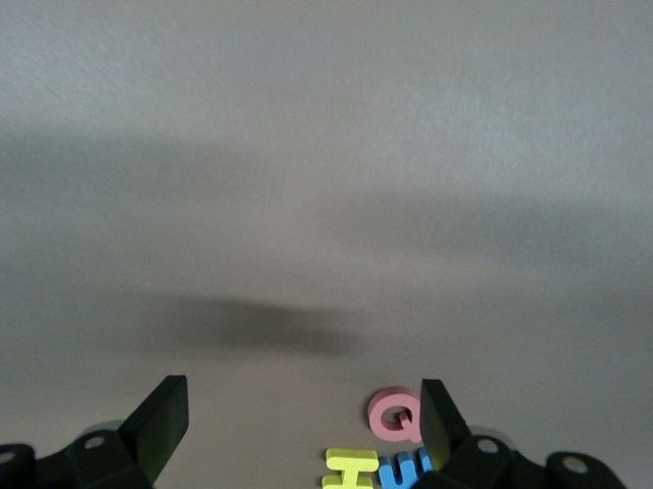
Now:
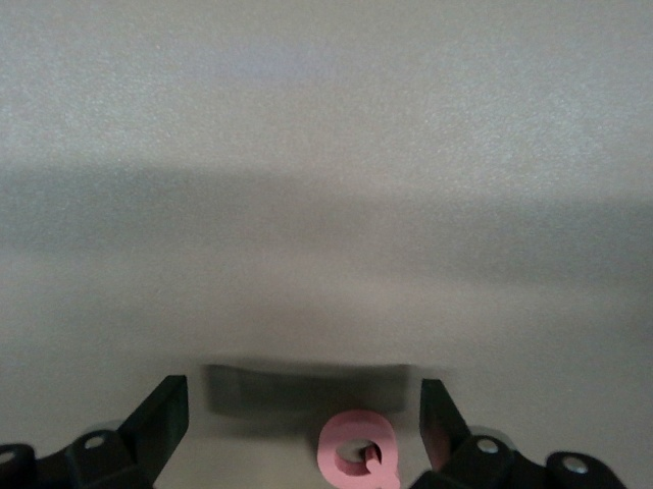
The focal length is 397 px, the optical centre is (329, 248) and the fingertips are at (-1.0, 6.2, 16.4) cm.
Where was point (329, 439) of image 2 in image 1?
[377, 406]
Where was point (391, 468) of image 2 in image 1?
[417, 425]
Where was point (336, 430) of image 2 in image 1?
[382, 401]
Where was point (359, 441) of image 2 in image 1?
[395, 408]
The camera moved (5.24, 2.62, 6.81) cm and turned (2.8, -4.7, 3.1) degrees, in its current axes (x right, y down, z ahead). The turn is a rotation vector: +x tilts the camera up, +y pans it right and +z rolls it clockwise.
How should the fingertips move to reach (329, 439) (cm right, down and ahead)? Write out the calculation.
Match in image 1: (377, 406)
Lens distortion: small
Without the rotation = (377, 406) rotated by (-2.8, 4.7, -3.1) degrees = (421, 428)
Shift in x = 421 − 329 = 92 px
Pixels from centre = 421 − 329 = 92 px
Depth = (focal length × move right − pixels from centre × move ahead) ÷ shift = (397 × 5.24 − 92 × 6.81) ÷ 92 = (2080.28 − 626.52) ÷ 92 = 1453.76 ÷ 92 = 15.8 cm
Right of the camera = (x − centre x) × depth ÷ focal length = (329 − 329) × 15.8 ÷ 397 = 0.0 cm
Down from the camera = (y − centre y) × depth ÷ focal length = (439 − 248) × 15.8 ÷ 397 = 7.6 cm
Offset = (right, down, depth) − fingertips = (0.0, 7.6, 15.8) − (-1.0, 6.2, 16.4) = (1.0, 1.4, -0.6) cm
Would closing now pinch that exact spot? maybe
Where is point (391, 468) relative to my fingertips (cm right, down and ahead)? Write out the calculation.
Match in image 1: (417, 425)
Lens distortion: small
Without the rotation = (417, 425) rotated by (-2.8, 4.7, -3.1) degrees = (465, 447)
Shift in x = 465 − 391 = 74 px
Pixels from centre = 465 − 329 = 136 px
Depth = (focal length × move right − pixels from centre × move ahead) ÷ shift = (397 × 5.24 − 136 × 6.81) ÷ 74 = (2080.28 − 926.16) ÷ 74 = 1154.12 ÷ 74 = 15.6 cm
Right of the camera = (x − centre x) × depth ÷ focal length = (391 − 329) × 15.6 ÷ 397 = 2.4 cm
Down from the camera = (y − centre y) × depth ÷ focal length = (468 − 248) × 15.6 ÷ 397 = 8.6 cm
Offset = (right, down, depth) − fingertips = (2.4, 8.6, 15.6) − (-1.0, 6.2, 16.4) = (3.4, 2.4, -0.8) cm
Would closing now pinch that exact spot? no
